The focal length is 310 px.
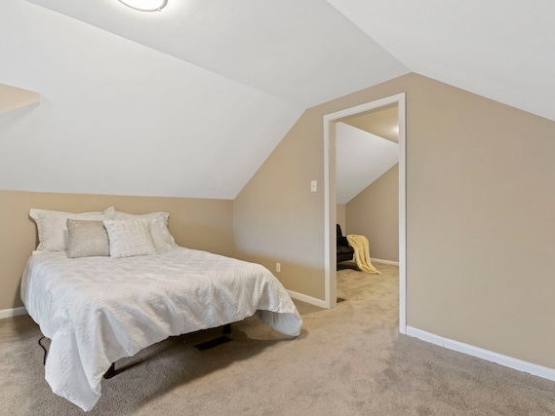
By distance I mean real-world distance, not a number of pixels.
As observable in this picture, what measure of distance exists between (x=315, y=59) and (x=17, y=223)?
117 inches

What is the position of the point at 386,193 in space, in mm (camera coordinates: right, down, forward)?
(1941, -260, 5459)

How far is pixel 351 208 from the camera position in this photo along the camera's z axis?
5.97m

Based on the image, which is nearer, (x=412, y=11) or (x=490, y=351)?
(x=412, y=11)

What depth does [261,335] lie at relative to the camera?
2415 mm

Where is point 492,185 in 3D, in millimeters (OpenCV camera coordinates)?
(1413, -148, 2020)

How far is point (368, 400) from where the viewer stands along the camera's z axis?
63.0 inches

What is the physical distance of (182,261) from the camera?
2492mm

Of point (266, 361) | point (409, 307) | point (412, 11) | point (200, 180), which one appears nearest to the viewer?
point (412, 11)

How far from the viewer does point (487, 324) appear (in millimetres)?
2048

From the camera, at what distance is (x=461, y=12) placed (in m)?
1.08

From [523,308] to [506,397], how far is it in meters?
0.56

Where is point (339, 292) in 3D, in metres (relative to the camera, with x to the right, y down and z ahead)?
(0.73, 0.99, 3.61)

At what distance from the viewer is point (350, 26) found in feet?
5.95

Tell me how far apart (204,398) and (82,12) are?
2229 mm

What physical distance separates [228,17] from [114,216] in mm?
2341

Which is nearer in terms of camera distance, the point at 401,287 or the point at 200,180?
the point at 401,287

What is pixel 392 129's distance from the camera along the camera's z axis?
4113mm

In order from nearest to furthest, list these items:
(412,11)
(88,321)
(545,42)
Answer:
(545,42) → (412,11) → (88,321)

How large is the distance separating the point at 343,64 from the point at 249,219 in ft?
7.48

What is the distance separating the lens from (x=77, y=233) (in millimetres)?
2686

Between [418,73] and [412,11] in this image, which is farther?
[418,73]

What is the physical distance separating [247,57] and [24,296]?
2.61 meters
